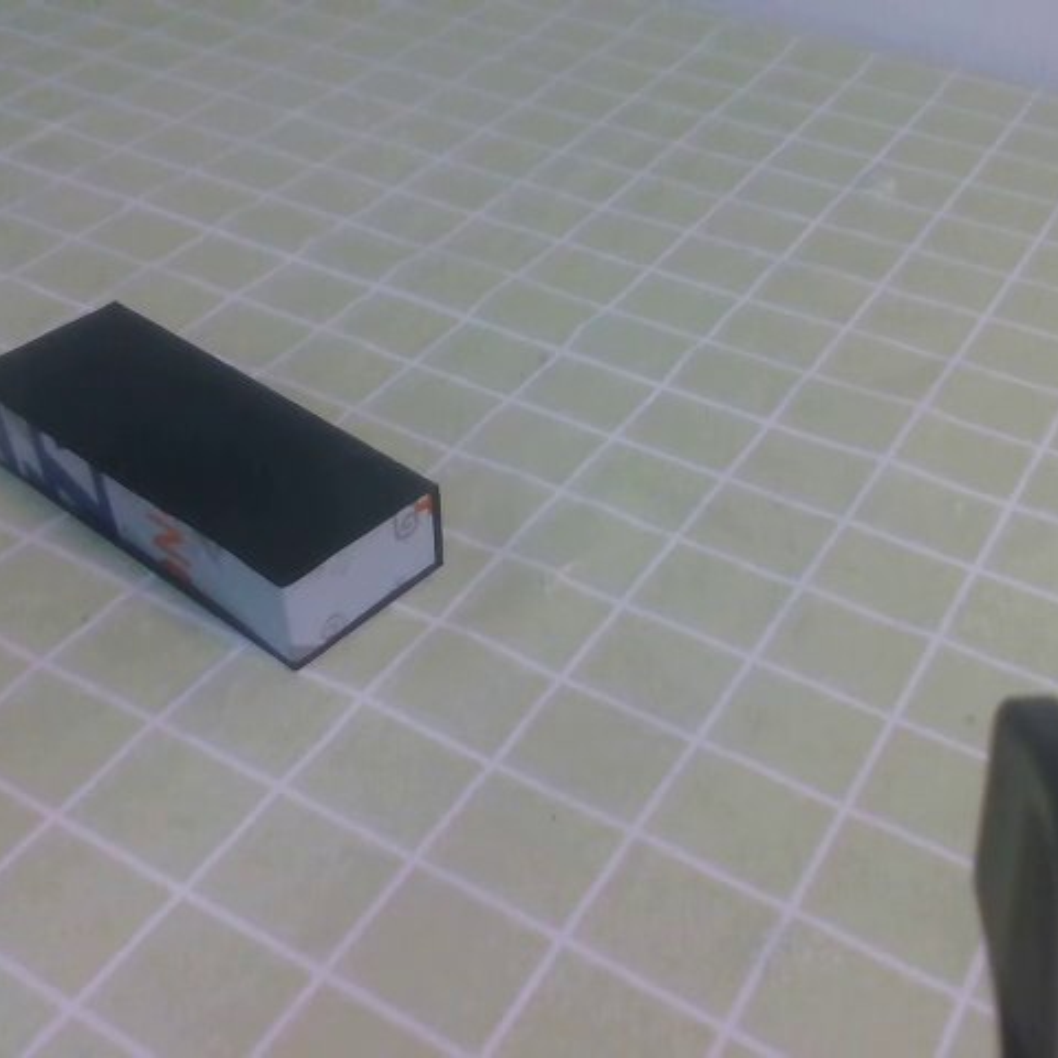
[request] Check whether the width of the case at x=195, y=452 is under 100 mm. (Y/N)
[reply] Y
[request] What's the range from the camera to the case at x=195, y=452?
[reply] It's about 45.3 cm away.
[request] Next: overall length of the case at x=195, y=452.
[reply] 16.8 cm or so.
